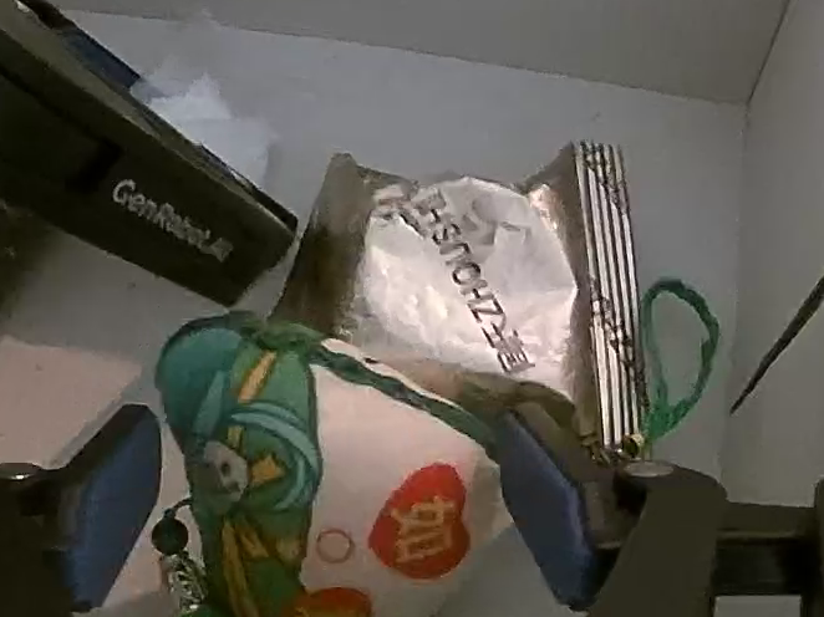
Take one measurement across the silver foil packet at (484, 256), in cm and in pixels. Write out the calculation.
Physical span ≈ 8.1 cm
Opposite edges: (318, 196), (638, 312)
Span in the image = √((638 − 318)² + (312 − 196)²) = 340 px
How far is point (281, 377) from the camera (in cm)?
15.4
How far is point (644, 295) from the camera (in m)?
0.216
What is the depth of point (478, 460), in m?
0.154
